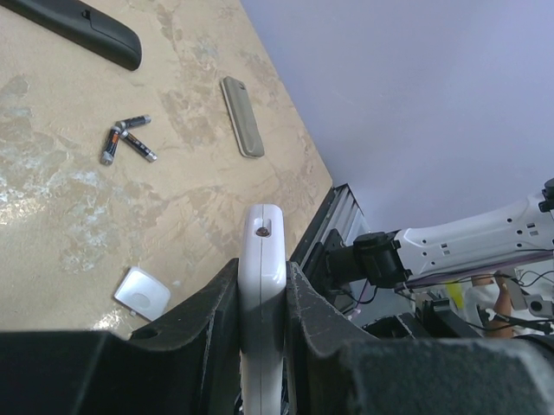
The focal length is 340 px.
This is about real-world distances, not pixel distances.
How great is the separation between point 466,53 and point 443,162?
22.1 cm

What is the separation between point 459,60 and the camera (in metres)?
0.637

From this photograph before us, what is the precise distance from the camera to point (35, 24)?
12.08 inches

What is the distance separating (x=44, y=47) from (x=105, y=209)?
0.160m

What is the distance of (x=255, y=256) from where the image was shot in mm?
120

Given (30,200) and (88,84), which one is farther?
(88,84)

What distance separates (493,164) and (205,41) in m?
0.616

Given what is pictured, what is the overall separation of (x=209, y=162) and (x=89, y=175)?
0.552ft

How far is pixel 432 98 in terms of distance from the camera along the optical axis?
26.99 inches

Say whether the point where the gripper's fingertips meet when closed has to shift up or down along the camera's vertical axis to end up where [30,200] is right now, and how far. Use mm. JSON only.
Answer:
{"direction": "up", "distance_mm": 32}

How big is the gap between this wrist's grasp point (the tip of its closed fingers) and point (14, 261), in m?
0.204

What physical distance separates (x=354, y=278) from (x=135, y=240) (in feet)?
1.271

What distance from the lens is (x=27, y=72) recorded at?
0.941ft

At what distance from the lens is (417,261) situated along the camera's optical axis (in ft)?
1.644

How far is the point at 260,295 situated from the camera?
4.44 inches

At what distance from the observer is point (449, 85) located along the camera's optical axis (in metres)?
0.662

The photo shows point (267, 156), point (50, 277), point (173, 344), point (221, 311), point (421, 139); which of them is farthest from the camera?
point (421, 139)

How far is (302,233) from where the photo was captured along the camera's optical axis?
0.599 metres

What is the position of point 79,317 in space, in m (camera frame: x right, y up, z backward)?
(-0.159, -0.084, -0.260)

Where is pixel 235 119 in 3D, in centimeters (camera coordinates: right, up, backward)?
(-7.3, 13.9, -51.9)

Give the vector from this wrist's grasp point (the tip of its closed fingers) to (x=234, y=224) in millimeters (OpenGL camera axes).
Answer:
(-56, 6, -303)

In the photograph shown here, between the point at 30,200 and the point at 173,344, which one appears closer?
the point at 173,344

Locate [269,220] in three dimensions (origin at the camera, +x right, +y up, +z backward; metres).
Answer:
(-0.005, -0.004, -0.141)

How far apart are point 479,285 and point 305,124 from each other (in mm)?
633

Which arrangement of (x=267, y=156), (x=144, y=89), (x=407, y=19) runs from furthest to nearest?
(x=407, y=19) → (x=267, y=156) → (x=144, y=89)

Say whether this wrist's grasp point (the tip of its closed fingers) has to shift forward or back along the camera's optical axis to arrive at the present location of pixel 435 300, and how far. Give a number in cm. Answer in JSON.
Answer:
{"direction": "forward", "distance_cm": 4.5}

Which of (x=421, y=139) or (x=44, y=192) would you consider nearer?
(x=44, y=192)
